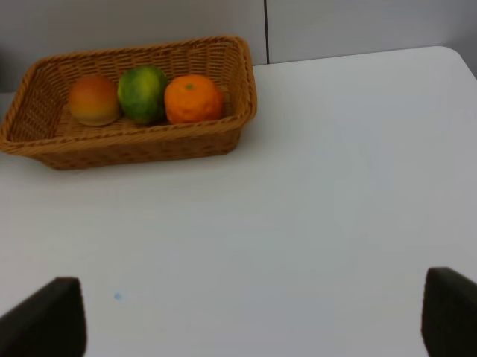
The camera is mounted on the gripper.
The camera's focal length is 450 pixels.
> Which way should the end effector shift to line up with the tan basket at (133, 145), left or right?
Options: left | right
left
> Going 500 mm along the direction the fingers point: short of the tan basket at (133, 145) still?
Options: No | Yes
No
